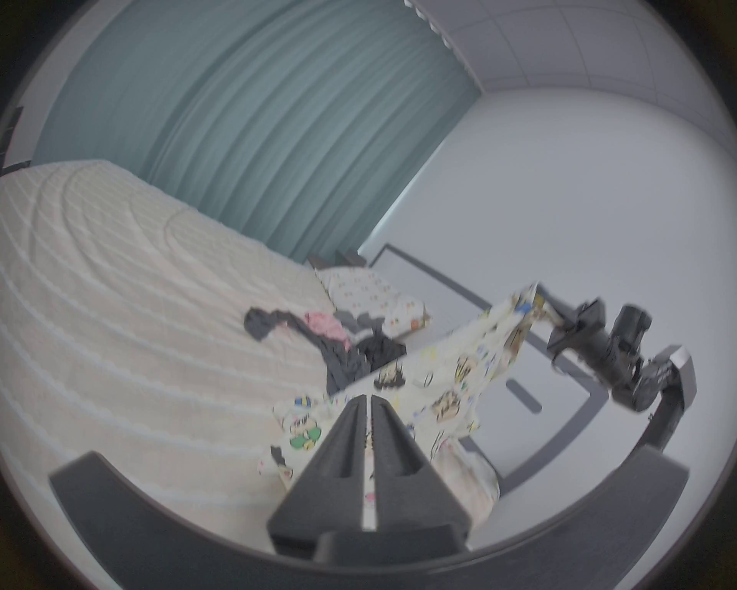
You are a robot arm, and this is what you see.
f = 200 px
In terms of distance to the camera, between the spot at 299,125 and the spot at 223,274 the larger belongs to the spot at 299,125.
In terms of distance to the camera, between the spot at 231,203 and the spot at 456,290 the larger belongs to the spot at 231,203.
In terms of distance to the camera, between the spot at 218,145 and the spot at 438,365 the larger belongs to the spot at 218,145.
